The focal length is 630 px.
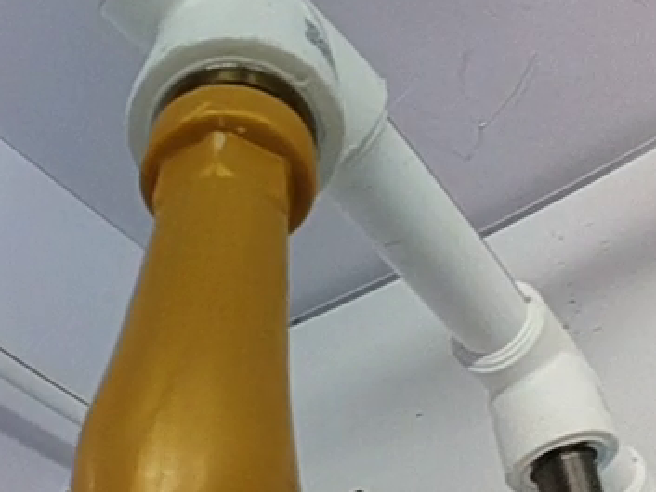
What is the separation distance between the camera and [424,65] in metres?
0.59

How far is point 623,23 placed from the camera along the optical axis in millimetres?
541

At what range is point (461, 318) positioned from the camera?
17.5 cm

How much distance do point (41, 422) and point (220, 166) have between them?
2.002ft

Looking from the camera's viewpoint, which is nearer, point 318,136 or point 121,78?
point 318,136

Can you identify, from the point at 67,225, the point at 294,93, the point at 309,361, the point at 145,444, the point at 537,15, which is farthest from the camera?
the point at 309,361

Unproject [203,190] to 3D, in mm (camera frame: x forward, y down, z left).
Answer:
(80, -7, 16)

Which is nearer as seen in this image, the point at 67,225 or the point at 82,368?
the point at 82,368

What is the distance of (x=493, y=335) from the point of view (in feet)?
0.59

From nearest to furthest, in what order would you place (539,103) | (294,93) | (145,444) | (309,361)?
1. (145,444)
2. (294,93)
3. (539,103)
4. (309,361)

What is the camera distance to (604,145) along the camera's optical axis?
638 mm

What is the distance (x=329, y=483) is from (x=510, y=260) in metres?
0.30

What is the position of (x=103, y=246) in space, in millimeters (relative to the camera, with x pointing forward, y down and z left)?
(751, 2, 278)

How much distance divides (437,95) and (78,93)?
0.38 metres

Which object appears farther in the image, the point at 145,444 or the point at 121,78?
the point at 121,78

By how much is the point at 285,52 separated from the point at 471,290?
0.10 meters

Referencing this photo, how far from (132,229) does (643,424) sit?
0.62 m

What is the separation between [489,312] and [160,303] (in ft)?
0.42

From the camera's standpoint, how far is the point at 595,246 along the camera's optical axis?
589mm

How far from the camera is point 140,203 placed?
0.75 meters

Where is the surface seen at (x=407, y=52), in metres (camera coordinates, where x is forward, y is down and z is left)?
(0.585, -0.183, -0.080)

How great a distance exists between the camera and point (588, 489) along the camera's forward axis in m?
0.17

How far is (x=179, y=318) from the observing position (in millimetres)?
65
